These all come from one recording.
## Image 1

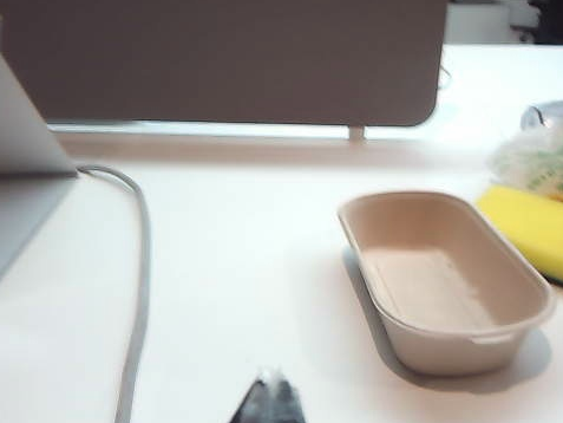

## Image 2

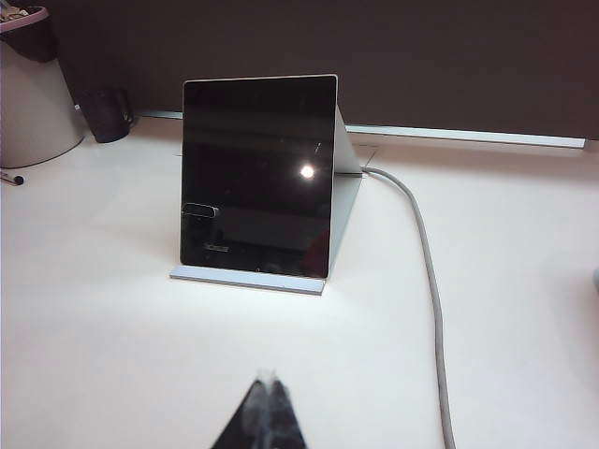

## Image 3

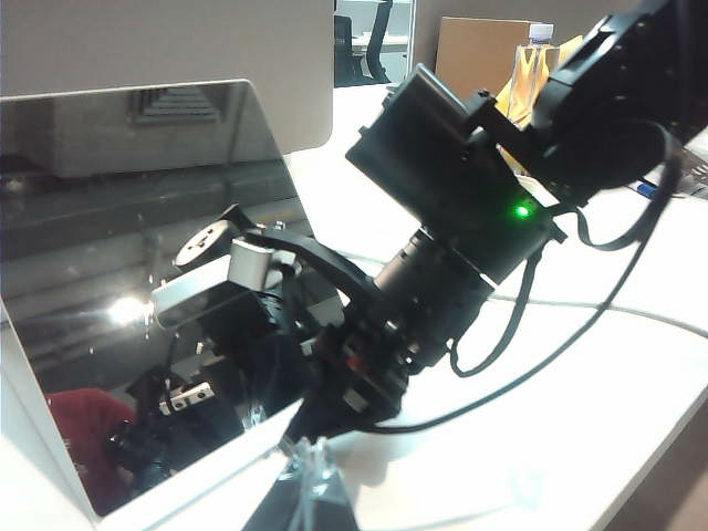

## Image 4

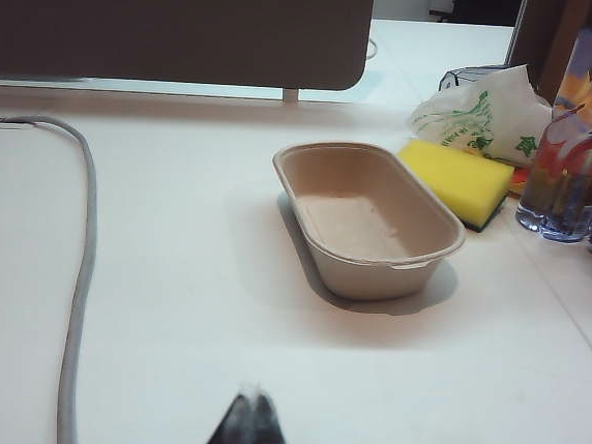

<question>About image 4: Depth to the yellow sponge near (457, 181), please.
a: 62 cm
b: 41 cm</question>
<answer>b</answer>
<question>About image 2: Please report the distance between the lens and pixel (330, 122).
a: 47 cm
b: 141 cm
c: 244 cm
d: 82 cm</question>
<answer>a</answer>
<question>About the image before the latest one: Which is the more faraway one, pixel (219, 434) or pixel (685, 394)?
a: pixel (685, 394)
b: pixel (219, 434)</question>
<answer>a</answer>
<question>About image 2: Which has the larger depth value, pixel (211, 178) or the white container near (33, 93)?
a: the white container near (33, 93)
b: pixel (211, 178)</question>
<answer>a</answer>
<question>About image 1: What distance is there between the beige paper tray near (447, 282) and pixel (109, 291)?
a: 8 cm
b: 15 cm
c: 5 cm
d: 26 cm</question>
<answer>d</answer>
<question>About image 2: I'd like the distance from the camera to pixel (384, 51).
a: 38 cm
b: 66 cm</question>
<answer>b</answer>
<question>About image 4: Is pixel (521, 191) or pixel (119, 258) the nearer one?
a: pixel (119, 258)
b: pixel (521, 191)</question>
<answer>a</answer>
